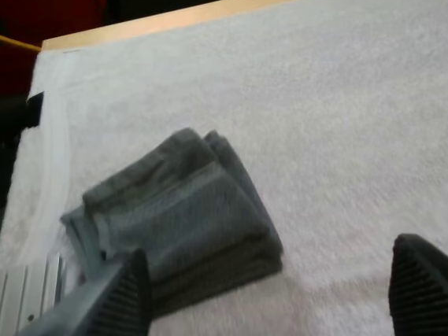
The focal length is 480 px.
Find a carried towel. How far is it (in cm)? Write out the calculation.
Location: (186, 204)
Edges: (83, 269), (254, 189)
Size in pixels = √((254 - 83)² + (269 - 189)²) = 189 px
Real size ≈ 16.3 cm
Distance from the camera = focal length × real size / size in pixels = 480 × 16.3 / 189 = 41.4 cm
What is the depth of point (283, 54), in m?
0.657
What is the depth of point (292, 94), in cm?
59.5
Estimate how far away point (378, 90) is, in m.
0.576
